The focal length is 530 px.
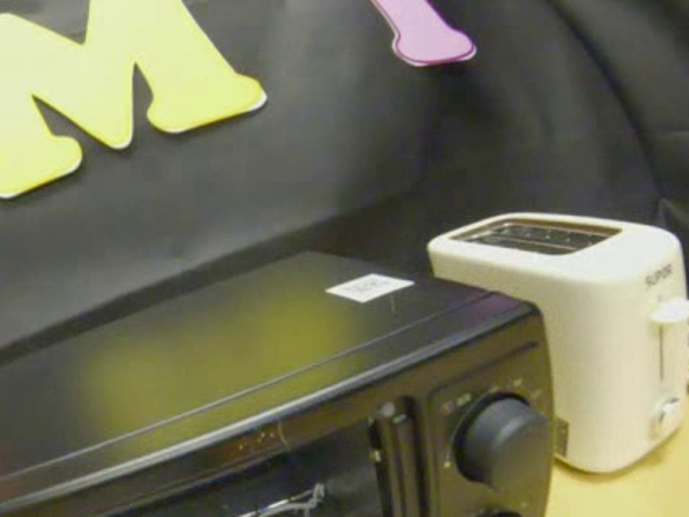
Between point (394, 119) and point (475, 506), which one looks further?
point (394, 119)

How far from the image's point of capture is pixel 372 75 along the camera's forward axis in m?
0.676

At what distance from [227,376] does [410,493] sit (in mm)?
82

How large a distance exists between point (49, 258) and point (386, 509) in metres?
0.477

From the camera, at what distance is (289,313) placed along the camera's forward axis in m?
0.239

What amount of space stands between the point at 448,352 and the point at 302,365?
4.9 centimetres

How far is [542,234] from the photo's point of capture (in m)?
0.406

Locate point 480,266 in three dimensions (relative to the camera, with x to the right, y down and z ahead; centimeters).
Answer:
(10.1, 0.1, 38.3)

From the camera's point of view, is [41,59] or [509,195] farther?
[509,195]

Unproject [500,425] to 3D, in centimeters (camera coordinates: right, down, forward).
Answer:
(5.7, 5.8, 16.9)

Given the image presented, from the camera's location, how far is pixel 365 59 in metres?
0.677

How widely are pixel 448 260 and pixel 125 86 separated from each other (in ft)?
1.395

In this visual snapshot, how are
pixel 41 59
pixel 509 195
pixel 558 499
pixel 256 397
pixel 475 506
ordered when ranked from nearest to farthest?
pixel 256 397
pixel 475 506
pixel 558 499
pixel 41 59
pixel 509 195

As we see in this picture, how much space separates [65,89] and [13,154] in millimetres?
114

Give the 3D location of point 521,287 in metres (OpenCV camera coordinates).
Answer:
(0.118, 0.013, 0.339)

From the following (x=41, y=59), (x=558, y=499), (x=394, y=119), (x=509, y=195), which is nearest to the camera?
(x=558, y=499)

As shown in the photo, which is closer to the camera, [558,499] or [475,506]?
[475,506]

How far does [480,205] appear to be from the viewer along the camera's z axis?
2.385 feet

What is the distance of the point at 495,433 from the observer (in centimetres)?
16.8

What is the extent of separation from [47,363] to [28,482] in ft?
0.544

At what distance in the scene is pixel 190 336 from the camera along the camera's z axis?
0.244 m

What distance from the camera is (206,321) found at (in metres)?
0.266

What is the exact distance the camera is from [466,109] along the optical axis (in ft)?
2.414
